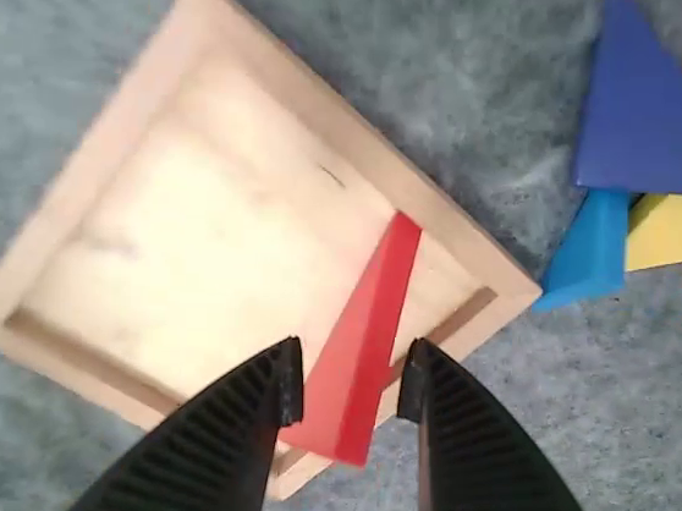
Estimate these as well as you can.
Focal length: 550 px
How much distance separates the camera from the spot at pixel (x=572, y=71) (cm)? About 13.7cm
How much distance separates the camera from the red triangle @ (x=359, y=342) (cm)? About 14.1cm
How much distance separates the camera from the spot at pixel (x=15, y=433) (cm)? About 20.4cm
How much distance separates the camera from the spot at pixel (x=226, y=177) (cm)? About 15.1cm
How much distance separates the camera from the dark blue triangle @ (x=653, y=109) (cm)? About 13.3cm
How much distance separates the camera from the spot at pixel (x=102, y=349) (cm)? About 18.1cm
